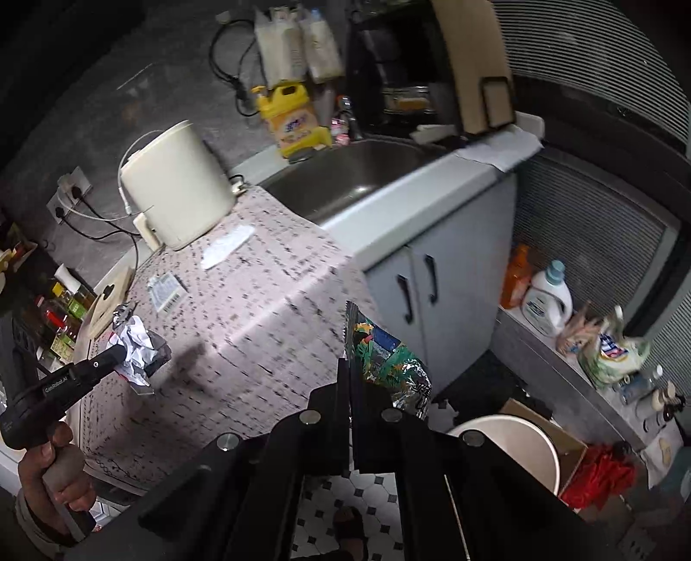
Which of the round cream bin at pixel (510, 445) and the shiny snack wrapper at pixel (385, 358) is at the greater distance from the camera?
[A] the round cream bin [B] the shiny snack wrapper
A
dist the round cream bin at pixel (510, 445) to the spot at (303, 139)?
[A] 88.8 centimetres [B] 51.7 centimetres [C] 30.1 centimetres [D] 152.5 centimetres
A
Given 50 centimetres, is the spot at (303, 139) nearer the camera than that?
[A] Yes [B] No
B
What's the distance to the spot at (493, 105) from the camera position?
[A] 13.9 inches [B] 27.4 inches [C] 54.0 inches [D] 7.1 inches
A
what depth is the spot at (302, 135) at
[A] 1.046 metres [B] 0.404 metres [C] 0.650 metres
C
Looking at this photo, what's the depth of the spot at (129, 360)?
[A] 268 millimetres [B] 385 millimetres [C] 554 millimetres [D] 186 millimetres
D
